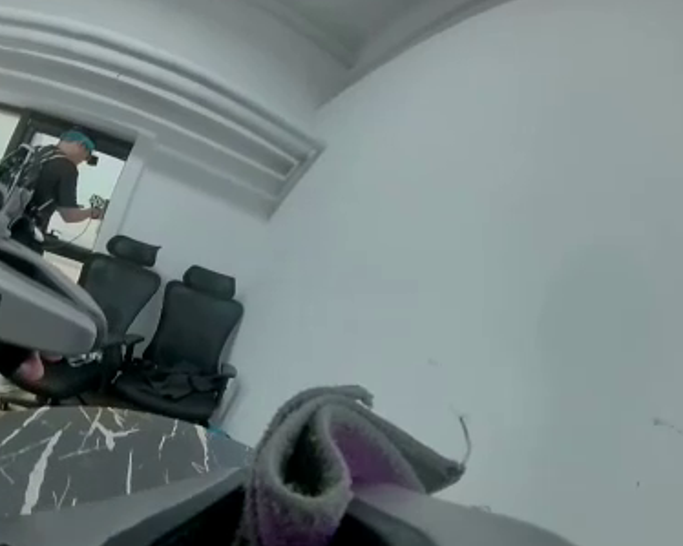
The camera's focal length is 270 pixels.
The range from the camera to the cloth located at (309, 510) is 0.056 m.
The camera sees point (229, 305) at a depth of 1.504 m.
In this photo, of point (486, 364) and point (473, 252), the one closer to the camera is point (486, 364).
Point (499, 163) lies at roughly 0.601 m from the camera.
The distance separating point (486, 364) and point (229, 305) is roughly 1.382 m.
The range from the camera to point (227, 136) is 1.500 m.
